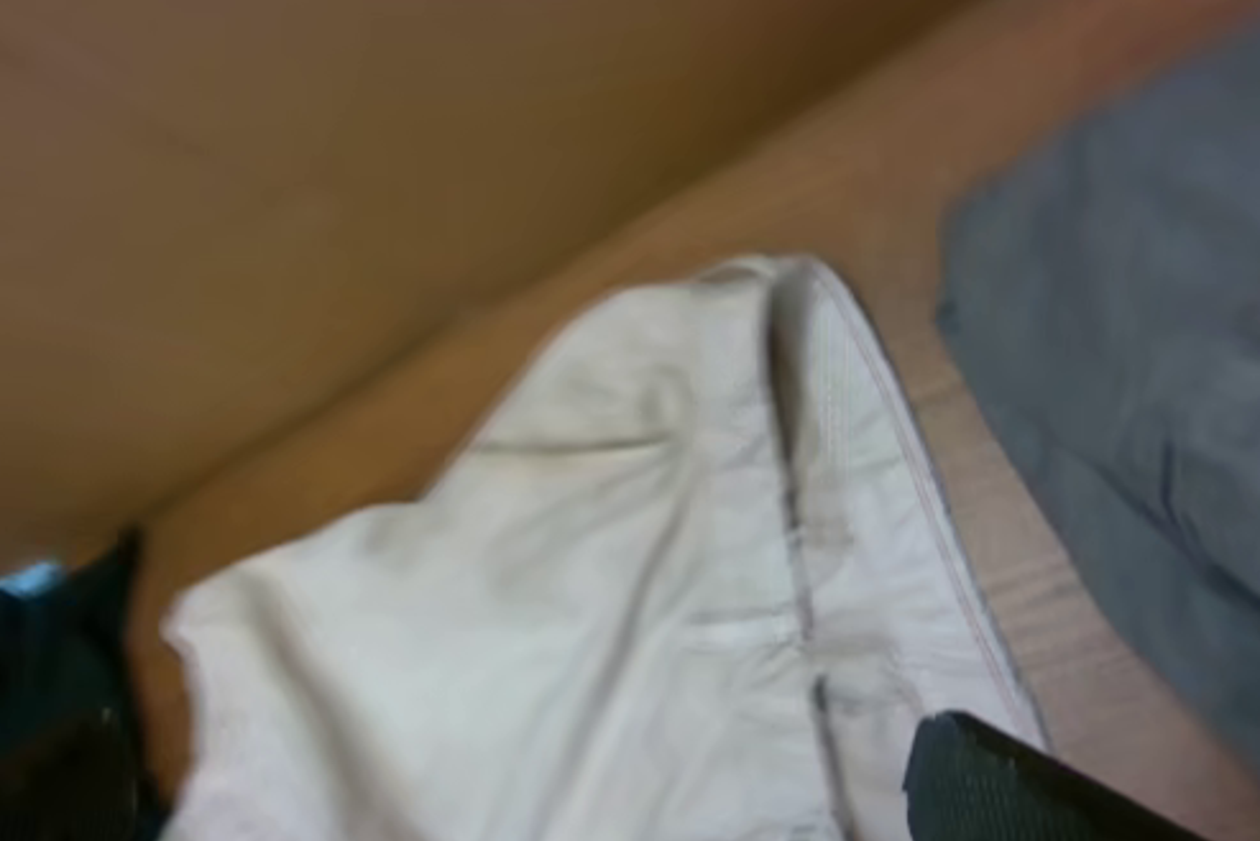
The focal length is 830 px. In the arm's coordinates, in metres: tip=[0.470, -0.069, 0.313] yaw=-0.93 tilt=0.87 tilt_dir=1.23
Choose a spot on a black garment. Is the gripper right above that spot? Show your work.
Black garment: pixel (1143, 315)
Spot straight below the gripper: (933, 696)
Offset right in the picture ≈ 0.087 m
Offset up in the picture ≈ 0.121 m
Picture right, in the arm's axes = (cos(yaw), sin(yaw)) = (cos(-0.93), sin(-0.93)) = (0.598, -0.802)
Picture up, in the arm's axes = (-sin(yaw), cos(yaw)) = (0.802, 0.598)
Move = offset right × picture right + offset up × picture up = 0.087 × (0.598, -0.802) + 0.121 × (0.802, 0.598) = (0.149, 0.003) m
Goal = tip + move = (0.470, -0.069) + (0.149, 0.003) = (0.619, -0.066) m
Length of the move = √(0.149² + 0.003²) = 0.149 m
Lined up (within 0.02 m)? 0.149 ≥ 0.02, so no
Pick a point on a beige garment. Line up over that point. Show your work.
Beige garment: pixel (563, 686)
Spot straight below the gripper: (933, 696)
Offset right in the picture ≈ -0.186 m
Offset up in the picture ≈ 0.001 m
Picture right, in the arm's axes = (cos(yaw), sin(yaw)) = (cos(-0.93), sin(-0.93)) = (0.598, -0.802)
Picture up, in the arm's axes = (-sin(yaw), cos(yaw)) = (0.802, 0.598)
Move = offset right × picture right + offset up × picture up = -0.186 × (0.598, -0.802) + 0.001 × (0.802, 0.598) = (-0.110, 0.150) m
Goal = tip + move = (0.470, -0.069) + (-0.110, 0.150) = (0.360, 0.081) m
Length of the move = √((-0.110)² + 0.150²) = 0.186 m
Lined up already (within 0.02 m)? 0.186 ≥ 0.02, so no
